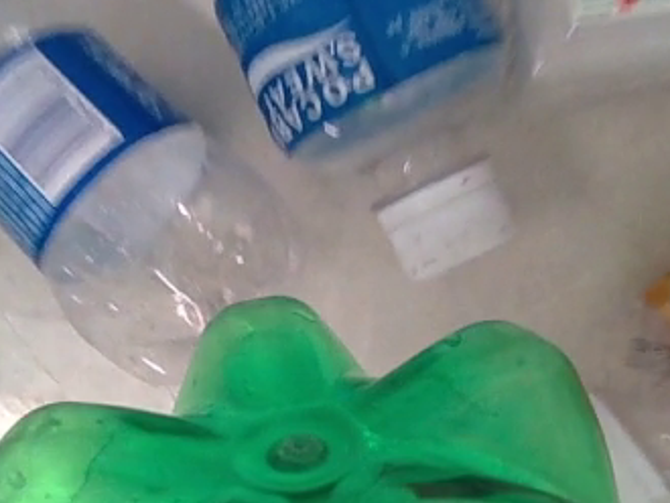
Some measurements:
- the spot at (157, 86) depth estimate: 24.8 cm
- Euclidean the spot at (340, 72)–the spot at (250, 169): 6.9 cm
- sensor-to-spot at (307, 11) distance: 18.0 cm
